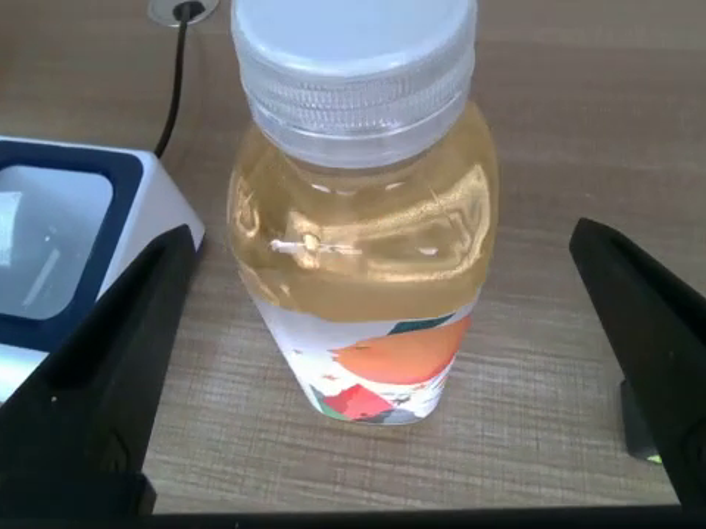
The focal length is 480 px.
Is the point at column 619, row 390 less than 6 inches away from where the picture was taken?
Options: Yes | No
No

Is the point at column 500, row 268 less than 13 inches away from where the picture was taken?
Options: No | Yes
Yes

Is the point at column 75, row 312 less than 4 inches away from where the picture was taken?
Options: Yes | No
No

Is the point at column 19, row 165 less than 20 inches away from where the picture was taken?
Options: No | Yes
Yes

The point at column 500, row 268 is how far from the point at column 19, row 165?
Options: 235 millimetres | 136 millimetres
235 millimetres

